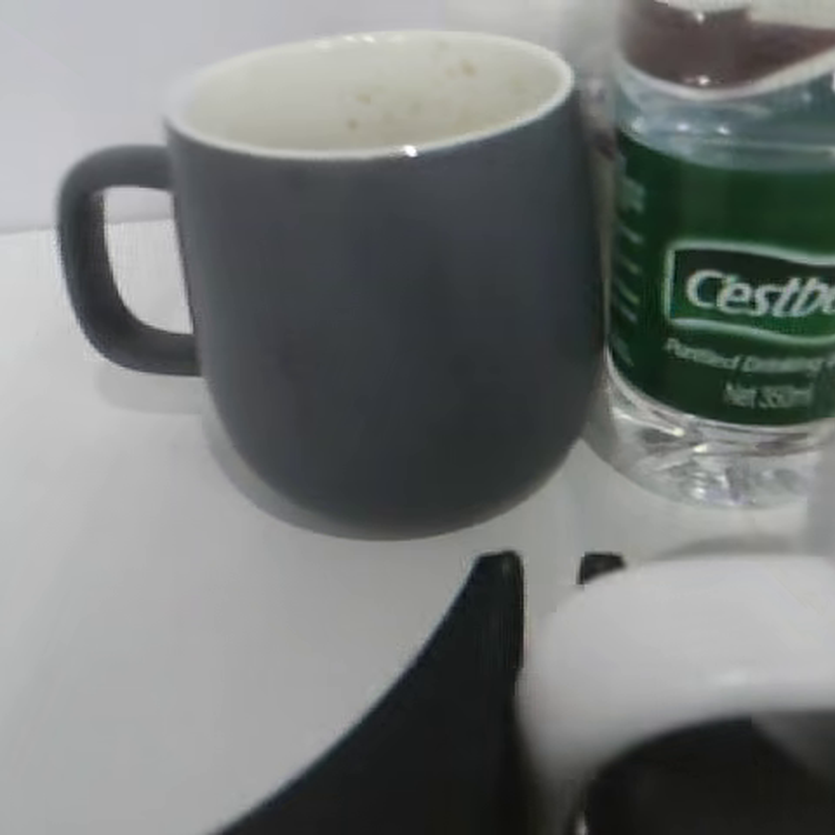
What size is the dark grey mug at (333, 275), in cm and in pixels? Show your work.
Physical size: about 11.0 cm
Edges: (307, 42), (362, 535)
Size in the image = sqrt((362 - 307)^2 + (535 - 42)^2) = 496 px
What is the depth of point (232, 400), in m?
0.173
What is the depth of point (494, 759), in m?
0.071
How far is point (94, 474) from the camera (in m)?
0.204
